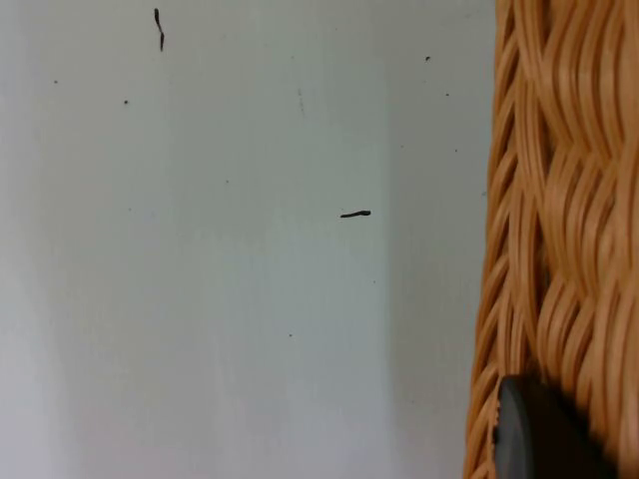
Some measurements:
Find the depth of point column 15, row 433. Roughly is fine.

~21 centimeters

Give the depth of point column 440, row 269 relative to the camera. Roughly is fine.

~27 centimeters

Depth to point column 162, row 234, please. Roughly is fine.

~22 centimeters

